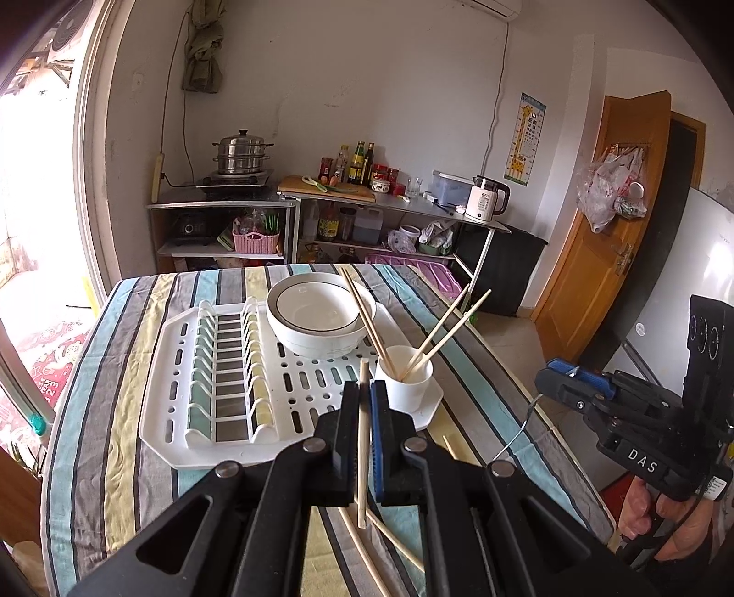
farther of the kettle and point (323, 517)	The kettle.
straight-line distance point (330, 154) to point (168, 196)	0.903m.
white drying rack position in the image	(220, 368)
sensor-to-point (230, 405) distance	0.307m.
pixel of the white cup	(406, 386)
